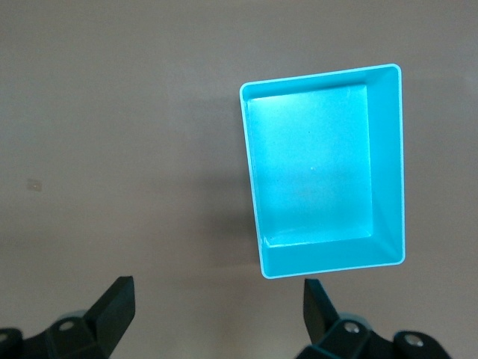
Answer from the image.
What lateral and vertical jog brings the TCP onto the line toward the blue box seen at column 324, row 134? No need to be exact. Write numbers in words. right by one hundred seventy millimetres and up by one hundred two millimetres
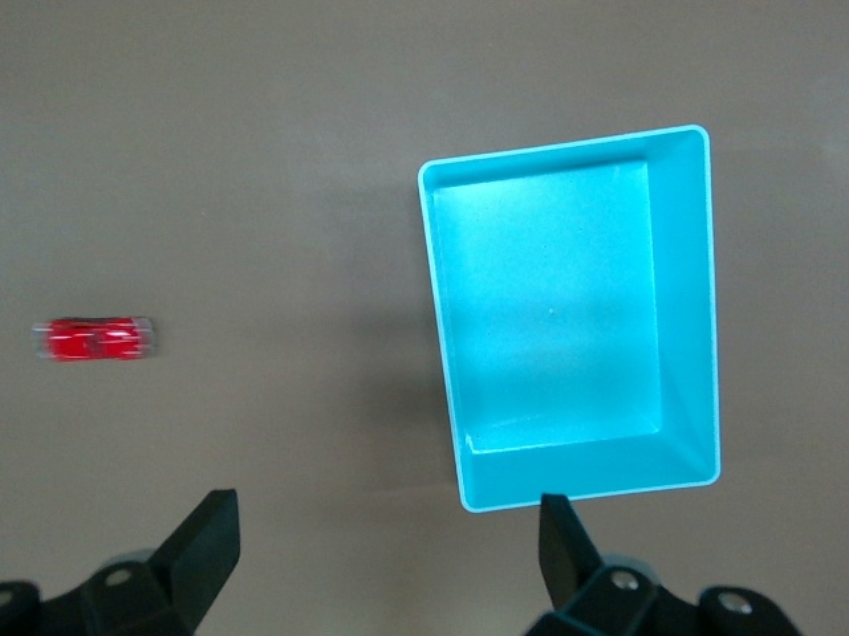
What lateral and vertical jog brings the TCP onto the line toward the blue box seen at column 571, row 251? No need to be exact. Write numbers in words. right by one hundred sixty-two millimetres and up by eighty-eight millimetres
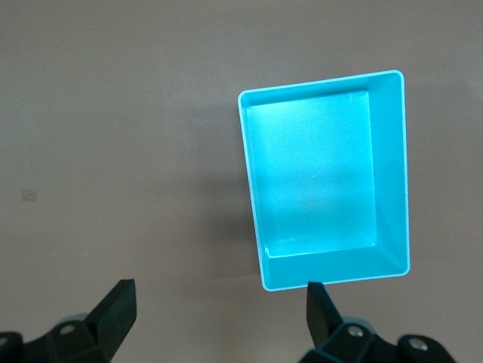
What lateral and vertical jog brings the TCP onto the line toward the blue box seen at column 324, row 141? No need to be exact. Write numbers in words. right by one hundred sixty-two millimetres and up by ninety-one millimetres
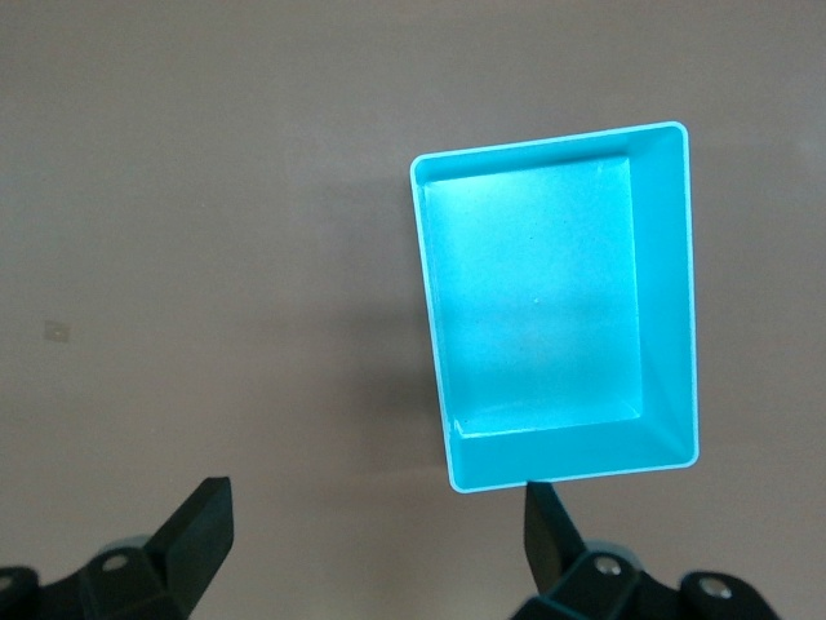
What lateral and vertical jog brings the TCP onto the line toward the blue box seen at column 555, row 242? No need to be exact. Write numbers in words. right by one hundred sixty-four millimetres and up by ninety-one millimetres
